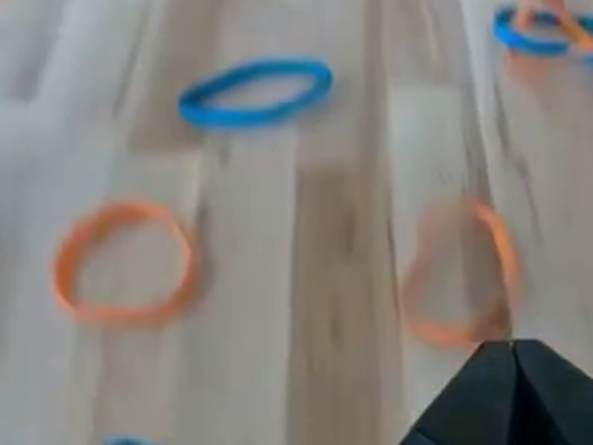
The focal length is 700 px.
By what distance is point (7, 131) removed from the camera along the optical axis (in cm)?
38.0

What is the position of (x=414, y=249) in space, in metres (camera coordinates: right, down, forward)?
(0.050, 0.011, 0.291)

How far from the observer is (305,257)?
30.0 centimetres

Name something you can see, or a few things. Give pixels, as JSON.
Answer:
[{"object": "orange band", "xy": [461, 270]}]

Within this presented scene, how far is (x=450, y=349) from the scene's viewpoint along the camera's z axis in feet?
0.854

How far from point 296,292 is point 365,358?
4.2 centimetres

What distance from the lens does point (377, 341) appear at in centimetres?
26.9

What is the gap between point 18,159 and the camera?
367mm

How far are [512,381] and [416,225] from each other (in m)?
0.217

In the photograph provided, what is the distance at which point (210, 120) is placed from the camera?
1.178 feet

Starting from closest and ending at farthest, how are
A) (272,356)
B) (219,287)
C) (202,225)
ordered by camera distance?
(272,356) → (219,287) → (202,225)

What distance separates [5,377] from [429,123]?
208mm

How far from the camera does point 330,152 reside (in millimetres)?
332

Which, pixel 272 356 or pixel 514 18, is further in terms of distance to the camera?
pixel 514 18

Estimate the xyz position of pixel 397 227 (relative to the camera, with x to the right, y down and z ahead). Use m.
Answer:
(0.044, 0.002, 0.300)

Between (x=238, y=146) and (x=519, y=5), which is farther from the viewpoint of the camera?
(x=519, y=5)

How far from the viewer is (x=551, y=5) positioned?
0.352 metres

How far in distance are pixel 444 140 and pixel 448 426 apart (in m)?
0.265
